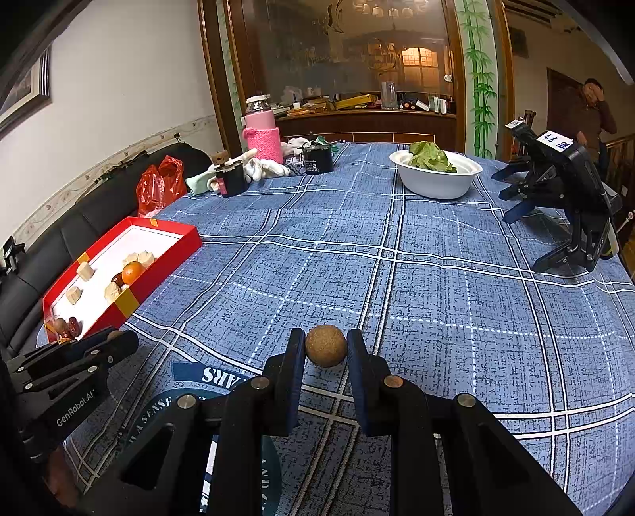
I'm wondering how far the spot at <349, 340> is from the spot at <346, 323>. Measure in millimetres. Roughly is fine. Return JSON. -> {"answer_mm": 74}
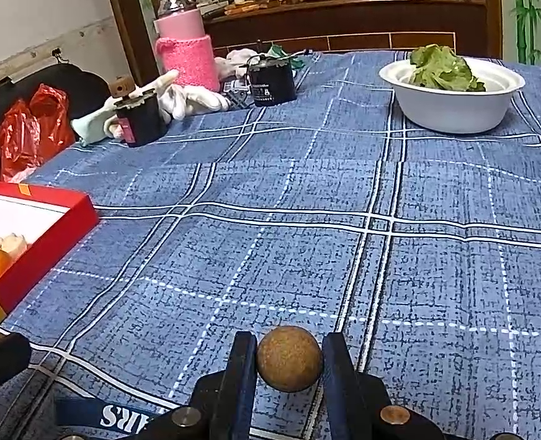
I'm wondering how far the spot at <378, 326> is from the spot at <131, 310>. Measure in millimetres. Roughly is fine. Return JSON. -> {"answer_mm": 143}
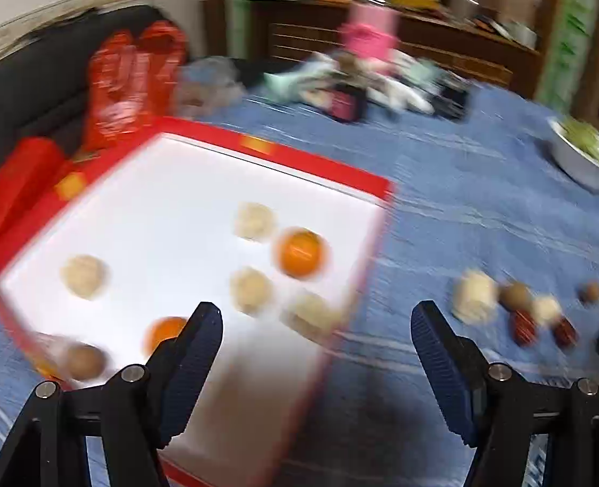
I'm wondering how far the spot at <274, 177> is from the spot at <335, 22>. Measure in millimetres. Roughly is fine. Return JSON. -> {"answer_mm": 1095}
